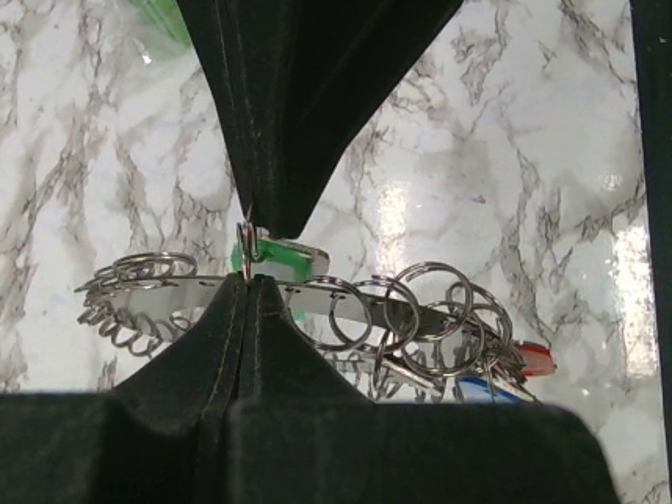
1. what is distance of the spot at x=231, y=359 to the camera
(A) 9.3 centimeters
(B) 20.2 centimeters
A
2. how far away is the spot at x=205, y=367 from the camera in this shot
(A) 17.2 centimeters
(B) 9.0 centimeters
B
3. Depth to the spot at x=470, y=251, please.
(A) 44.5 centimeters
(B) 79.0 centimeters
A
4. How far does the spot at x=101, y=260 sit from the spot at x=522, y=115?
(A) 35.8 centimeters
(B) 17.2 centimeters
A
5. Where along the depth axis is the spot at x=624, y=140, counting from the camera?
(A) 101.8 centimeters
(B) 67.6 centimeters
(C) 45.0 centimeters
C
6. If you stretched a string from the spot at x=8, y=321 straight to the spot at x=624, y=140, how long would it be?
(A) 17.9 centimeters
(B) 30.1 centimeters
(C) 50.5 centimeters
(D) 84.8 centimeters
C
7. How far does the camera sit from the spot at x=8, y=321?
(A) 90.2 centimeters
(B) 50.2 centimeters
B
